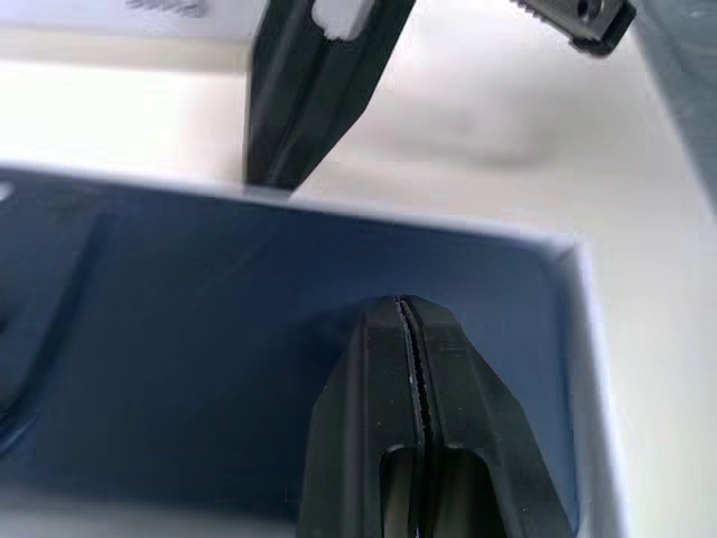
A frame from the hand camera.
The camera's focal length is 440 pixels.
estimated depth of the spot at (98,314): 9.6 cm
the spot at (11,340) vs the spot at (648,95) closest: the spot at (11,340)
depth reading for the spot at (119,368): 9.0 cm
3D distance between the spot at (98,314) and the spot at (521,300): 9.6 cm
